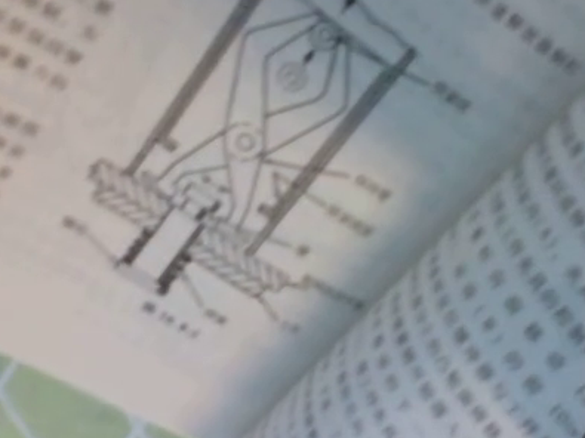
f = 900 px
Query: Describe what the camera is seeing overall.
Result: It is a blurry, tilted close-up of printed pages. One side has a black line drawing of a mechanical device with labels, and the other is covered in rows of characters. A green patch with pale lines shows in the bottom left corner.
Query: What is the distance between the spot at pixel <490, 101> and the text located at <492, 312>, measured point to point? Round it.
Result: About 4 cm apart.
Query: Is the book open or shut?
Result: The book is open, with parts of two facing pages showing.
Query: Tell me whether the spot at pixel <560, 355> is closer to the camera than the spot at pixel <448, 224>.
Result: Yes.
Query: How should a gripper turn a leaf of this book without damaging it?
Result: Pinch the edge lightly and turn slowly.
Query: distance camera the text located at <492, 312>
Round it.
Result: Roughly 15 cm from the viewpoint.
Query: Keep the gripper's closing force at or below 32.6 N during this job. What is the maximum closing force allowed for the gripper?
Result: 32.6 N
